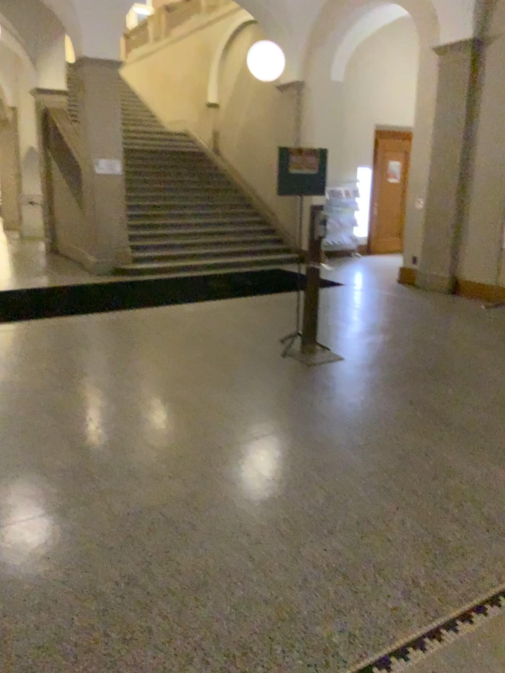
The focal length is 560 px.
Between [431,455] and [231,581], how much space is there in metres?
1.59

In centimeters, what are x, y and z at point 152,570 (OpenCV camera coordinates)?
(-40, 98, 228)

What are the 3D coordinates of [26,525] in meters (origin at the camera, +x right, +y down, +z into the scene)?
(-1.03, 0.90, 2.56)

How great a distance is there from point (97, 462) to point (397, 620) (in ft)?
5.96

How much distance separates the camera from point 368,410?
3965 mm

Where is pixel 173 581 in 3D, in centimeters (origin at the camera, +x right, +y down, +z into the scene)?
(-31, 100, 222)

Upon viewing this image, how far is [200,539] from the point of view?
98.0 inches

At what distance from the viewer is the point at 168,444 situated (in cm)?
340

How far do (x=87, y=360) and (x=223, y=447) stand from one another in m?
2.10

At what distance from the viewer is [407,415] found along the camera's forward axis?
3875 mm

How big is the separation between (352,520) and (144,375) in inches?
95.6

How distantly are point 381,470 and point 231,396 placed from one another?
4.58 feet

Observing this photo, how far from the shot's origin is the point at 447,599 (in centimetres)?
215

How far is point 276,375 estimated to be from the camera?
4.62 meters

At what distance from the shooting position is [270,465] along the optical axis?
3.16 meters

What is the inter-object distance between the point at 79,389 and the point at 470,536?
2925 millimetres

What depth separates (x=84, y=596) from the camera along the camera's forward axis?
2.13 meters

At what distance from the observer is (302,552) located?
241 centimetres

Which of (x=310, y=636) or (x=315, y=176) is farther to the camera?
(x=315, y=176)
